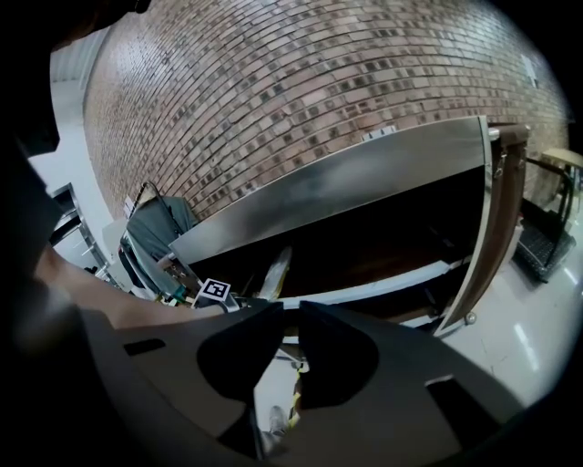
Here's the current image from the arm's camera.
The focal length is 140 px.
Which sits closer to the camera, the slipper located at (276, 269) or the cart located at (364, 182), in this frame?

The cart.

